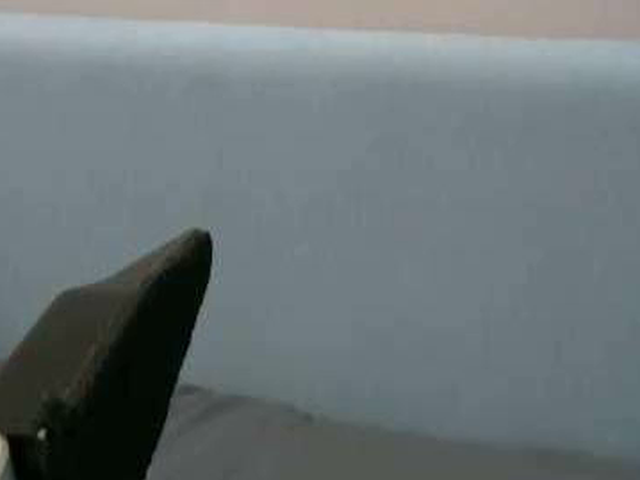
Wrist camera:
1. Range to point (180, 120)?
76.0 centimeters
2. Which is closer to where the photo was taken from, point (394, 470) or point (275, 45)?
Point (394, 470)
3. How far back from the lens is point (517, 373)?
67.6 centimeters
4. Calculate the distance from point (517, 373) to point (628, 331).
13.3 centimeters
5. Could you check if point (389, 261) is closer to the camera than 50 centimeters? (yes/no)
No
